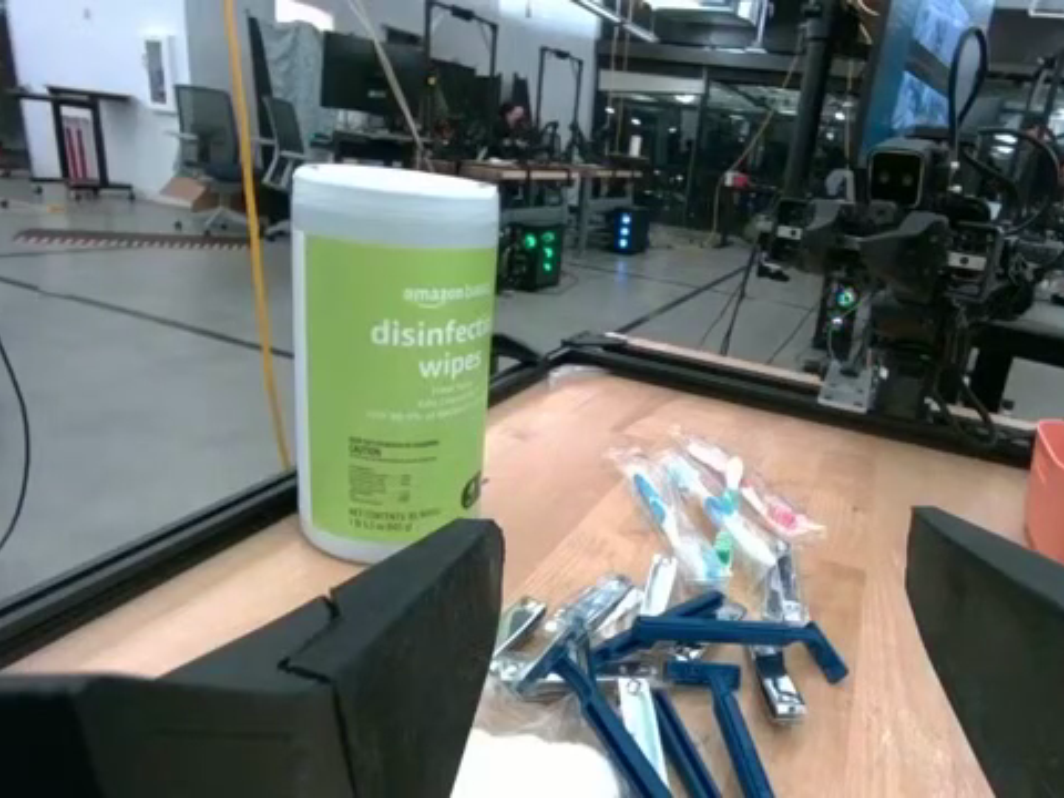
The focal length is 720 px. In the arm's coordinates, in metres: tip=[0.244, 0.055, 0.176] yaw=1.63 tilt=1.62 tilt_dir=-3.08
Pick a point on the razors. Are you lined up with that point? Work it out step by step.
Razors: at (686, 672)
Going straight down, the gripper lands: below the picture
Gap right in the picture ~ 0.032 m
Gap up in the picture ~ 0.189 m
Picture right, in the arm's axes = (cos(yaw), sin(yaw)) = (cos(1.63), sin(1.63)) = (-0.059, 0.998)
Picture up, in the arm's axes = (-sin(yaw), cos(yaw)) = (-0.998, -0.059)
Move = gap right * picture right + gap up * picture up = 0.032 * (-0.059, 0.998) + 0.189 * (-0.998, -0.059) = (-0.191, 0.021) m
Goal = tip + move = (0.244, 0.055) + (-0.191, 0.021) = (0.053, 0.076) m
Distance to move = sqrt((-0.191)**2 + 0.021**2) = 0.192 m
Lined up (within 0.02 m)? 0.192 >= 0.02, so no
